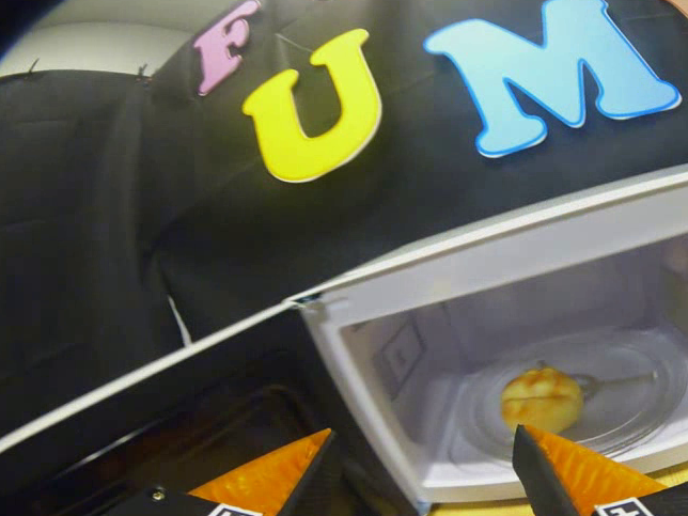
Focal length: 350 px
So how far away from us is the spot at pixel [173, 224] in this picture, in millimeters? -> 839 mm or so.
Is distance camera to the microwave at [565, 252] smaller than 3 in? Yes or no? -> no
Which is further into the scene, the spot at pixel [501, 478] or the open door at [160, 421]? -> The farther one is the spot at pixel [501, 478].
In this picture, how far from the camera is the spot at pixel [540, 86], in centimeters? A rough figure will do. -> Looks like 40 cm.
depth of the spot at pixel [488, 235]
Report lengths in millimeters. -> The camera is 134 mm from the spot at pixel [488, 235].
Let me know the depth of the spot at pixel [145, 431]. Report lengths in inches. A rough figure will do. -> 4 in or so.
